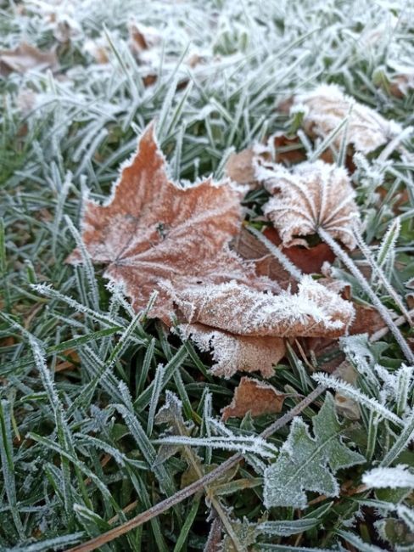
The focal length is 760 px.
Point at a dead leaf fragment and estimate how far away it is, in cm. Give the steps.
Position in the image: (161, 230)
Edges: (83, 215), (253, 269)
Size in pixels = √((253 − 83)² + (269 − 215)²) = 178 px
Real size ≈ 8.5 cm
Distance = focal length × real size / size in pixels = 760 × 8.5 / 178 = 36.3 cm
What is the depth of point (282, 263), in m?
0.357
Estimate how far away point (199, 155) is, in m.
0.418
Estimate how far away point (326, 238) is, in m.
0.360
